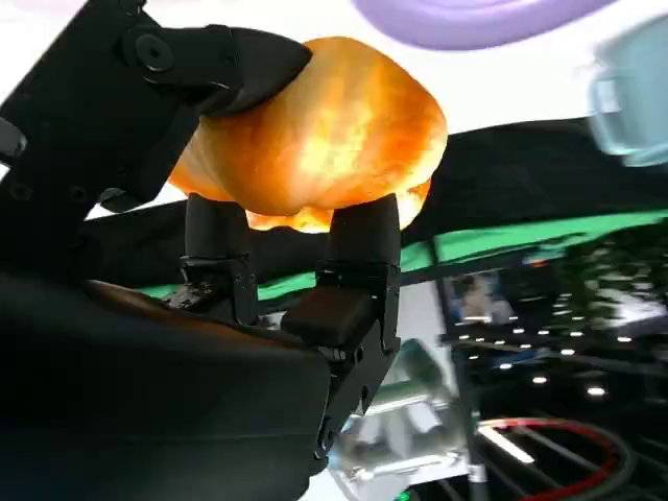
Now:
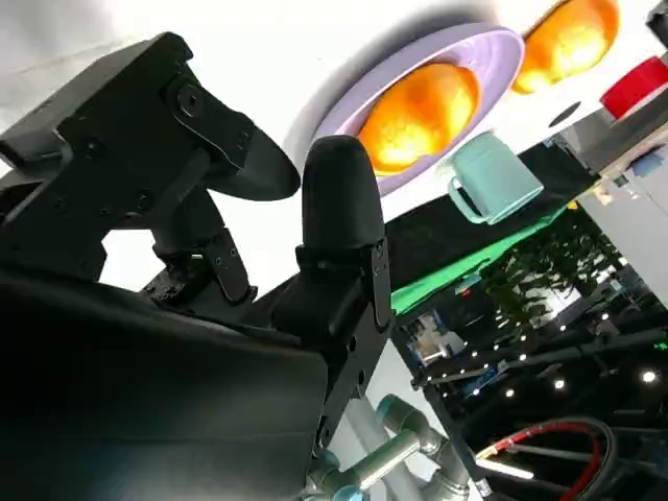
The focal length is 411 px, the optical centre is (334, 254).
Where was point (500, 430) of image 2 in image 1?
[515, 409]
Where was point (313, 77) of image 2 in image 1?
out of view
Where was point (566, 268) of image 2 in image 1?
[659, 280]
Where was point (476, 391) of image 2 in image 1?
[504, 366]
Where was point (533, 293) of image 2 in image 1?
[609, 294]
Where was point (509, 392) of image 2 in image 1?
[539, 379]
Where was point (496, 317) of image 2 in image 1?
[556, 304]
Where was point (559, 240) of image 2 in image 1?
[665, 249]
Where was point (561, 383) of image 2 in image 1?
[596, 390]
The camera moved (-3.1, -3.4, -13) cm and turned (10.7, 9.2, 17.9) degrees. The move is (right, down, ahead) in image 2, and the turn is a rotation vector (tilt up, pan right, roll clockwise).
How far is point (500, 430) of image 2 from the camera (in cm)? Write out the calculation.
In image 1: (515, 409)
Lens distortion: small
Without the rotation = (515, 409) rotated by (-10.7, -9.2, -17.9) degrees = (502, 433)
Shift in y = 433 - 430 = 3 px, too small to triangulate
Depth ≈ 418.1 cm
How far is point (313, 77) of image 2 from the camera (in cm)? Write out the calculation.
In image 1: out of view, so can't triangulate
Depth ≈ 23.5 cm
